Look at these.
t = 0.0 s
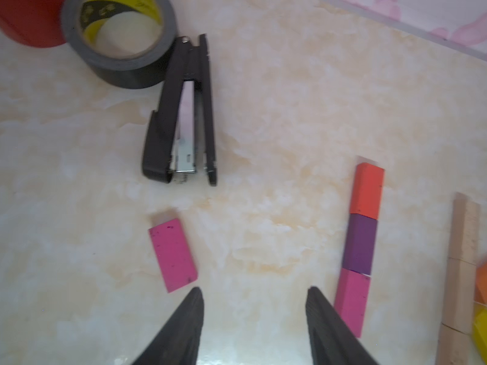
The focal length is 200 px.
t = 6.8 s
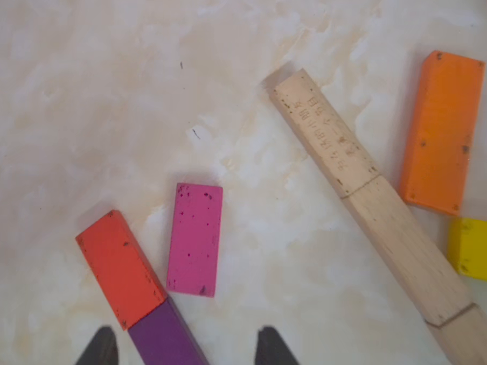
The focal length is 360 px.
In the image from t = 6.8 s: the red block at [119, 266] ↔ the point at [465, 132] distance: 8.5 in
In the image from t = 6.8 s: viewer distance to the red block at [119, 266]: 8.6 in
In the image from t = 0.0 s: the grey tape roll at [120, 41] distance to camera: 9.5 in
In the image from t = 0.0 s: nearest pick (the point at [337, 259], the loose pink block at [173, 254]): the loose pink block at [173, 254]
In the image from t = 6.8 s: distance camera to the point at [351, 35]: 9.9 in
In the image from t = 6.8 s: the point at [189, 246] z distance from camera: 8.7 in
